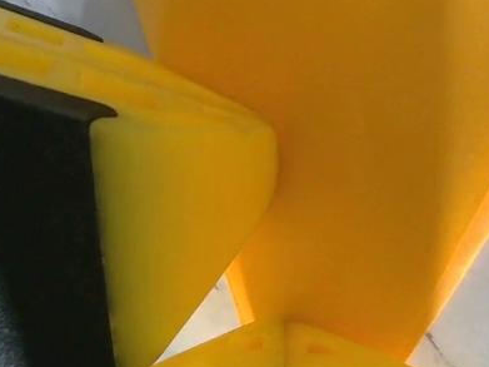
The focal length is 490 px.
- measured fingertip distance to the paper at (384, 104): 2 inches
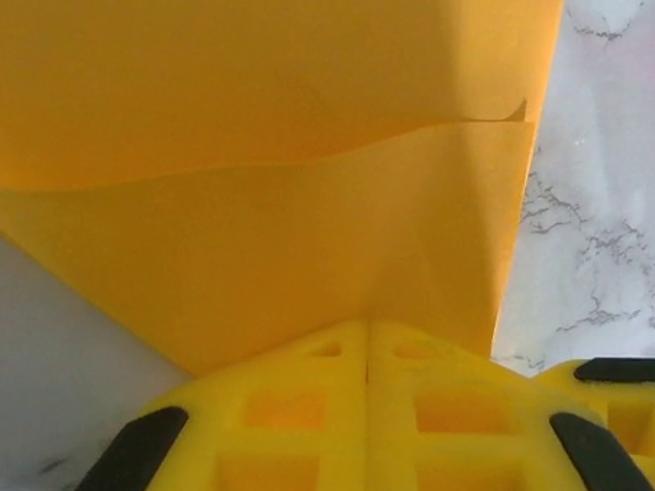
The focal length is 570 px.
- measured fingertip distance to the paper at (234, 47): 2 inches
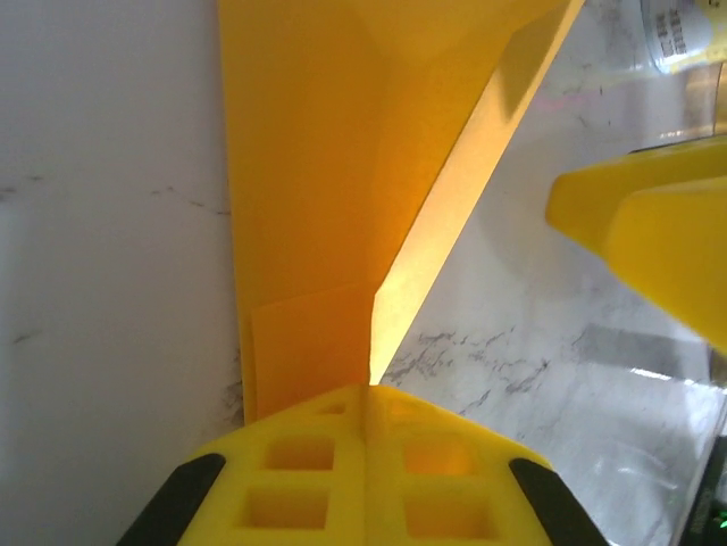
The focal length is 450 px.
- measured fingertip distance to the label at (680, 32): 9 inches
